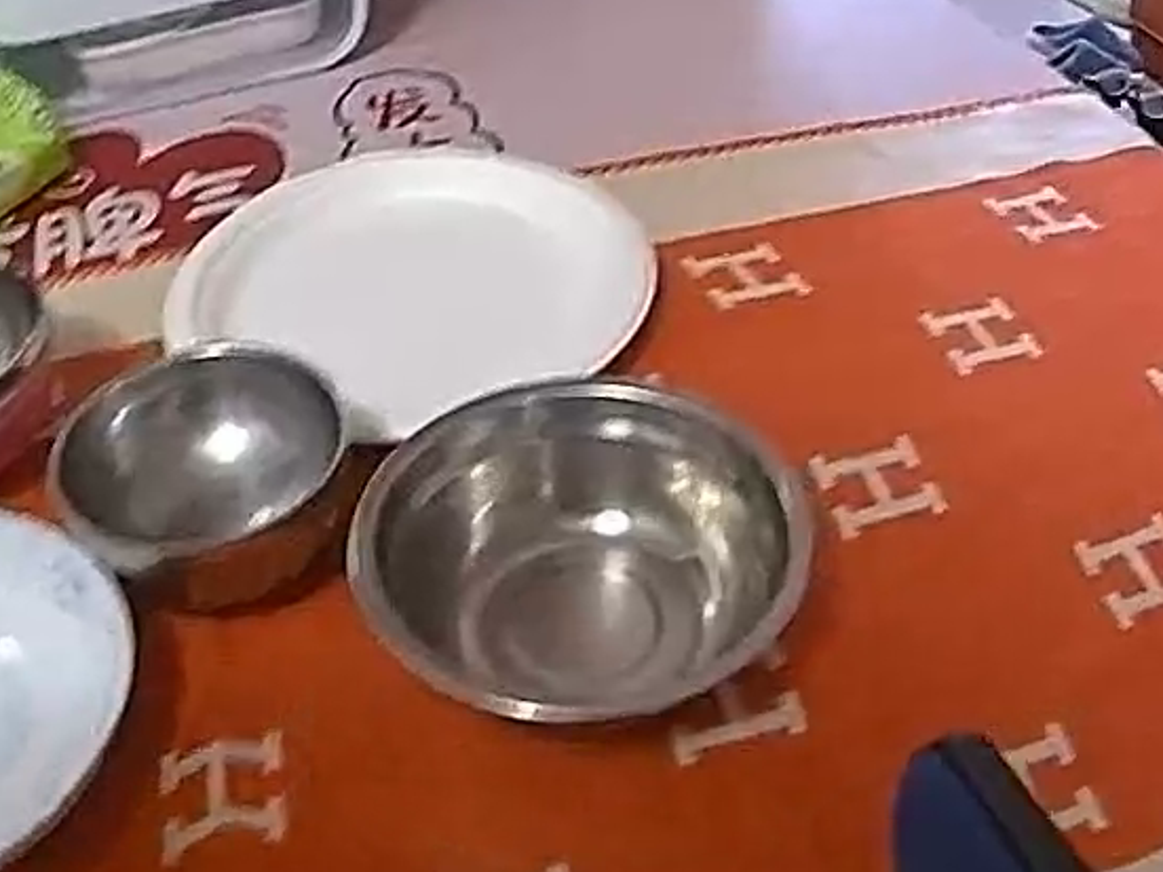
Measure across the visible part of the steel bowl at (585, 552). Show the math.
Actual size ≈ 15.1 cm
Edge pixels: (351, 552), (809, 552)
Apparent size = 809 − 351 = 458 px
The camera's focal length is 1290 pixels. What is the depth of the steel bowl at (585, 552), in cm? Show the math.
Depth = focal length × actual size / apparent size = 1290 × 15.1 / 458 = 42.5 cm
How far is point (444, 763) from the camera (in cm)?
41.0
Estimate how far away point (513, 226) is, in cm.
65.3
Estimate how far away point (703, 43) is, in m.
0.80
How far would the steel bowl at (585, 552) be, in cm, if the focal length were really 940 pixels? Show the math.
Depth = focal length × actual size / apparent size = 940 × 15.1 / 458 = 31.0 cm
